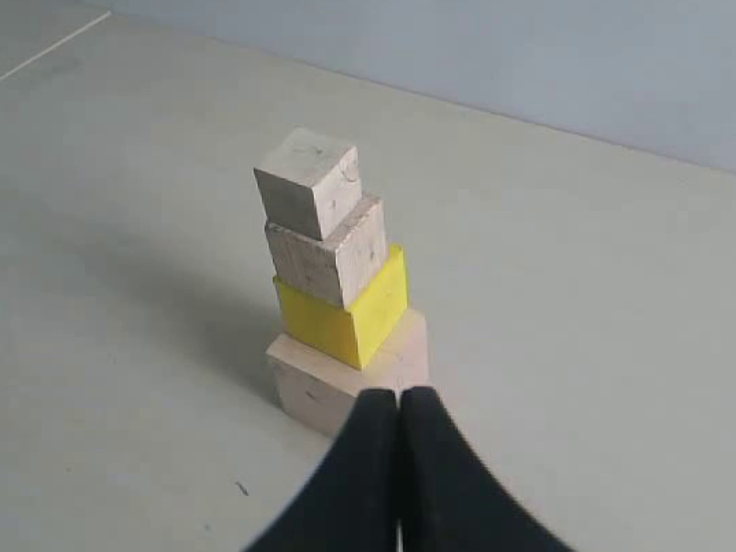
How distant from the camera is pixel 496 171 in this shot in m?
0.691

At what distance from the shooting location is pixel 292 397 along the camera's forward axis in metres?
0.490

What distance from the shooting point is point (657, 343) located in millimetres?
528

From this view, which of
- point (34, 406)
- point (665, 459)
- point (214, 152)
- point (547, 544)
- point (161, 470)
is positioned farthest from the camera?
point (214, 152)

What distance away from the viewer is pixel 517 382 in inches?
20.35

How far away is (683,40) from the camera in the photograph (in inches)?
23.24

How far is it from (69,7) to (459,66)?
2.169 ft

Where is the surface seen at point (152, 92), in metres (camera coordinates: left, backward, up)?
(0.273, -0.864, 0.234)

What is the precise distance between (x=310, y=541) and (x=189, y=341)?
53.2 centimetres

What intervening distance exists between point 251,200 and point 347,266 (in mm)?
348

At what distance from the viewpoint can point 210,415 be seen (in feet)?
1.739

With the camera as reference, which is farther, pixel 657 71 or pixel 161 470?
pixel 657 71

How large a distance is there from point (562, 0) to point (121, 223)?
48.5cm

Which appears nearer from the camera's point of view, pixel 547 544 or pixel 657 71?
pixel 547 544

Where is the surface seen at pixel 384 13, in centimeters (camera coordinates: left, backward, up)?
(-1.9, -75.3, 29.7)

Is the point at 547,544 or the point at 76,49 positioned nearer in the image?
the point at 547,544

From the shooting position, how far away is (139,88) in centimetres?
87.2

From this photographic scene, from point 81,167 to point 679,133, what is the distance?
63.6 centimetres

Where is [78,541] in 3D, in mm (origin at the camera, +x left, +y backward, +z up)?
(196, -476, -180)

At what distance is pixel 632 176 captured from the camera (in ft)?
2.179

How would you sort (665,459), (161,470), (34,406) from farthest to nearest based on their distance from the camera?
(34,406)
(161,470)
(665,459)

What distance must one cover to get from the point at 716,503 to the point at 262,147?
0.556 metres

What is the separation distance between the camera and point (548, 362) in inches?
20.71
